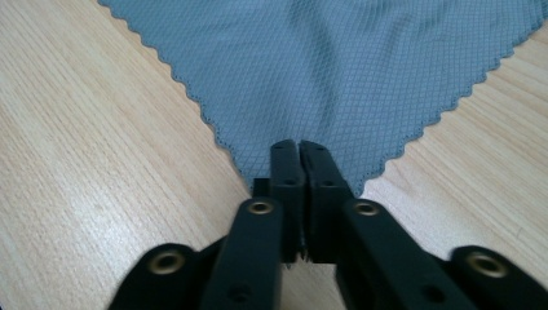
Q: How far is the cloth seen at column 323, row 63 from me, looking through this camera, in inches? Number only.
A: 5.5
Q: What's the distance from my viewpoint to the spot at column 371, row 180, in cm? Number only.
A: 10.8
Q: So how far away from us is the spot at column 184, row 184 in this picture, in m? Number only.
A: 0.111
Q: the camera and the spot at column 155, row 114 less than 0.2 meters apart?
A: yes
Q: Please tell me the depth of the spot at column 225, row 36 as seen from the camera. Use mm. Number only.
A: 145
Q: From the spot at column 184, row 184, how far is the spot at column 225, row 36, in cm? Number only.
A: 8.1
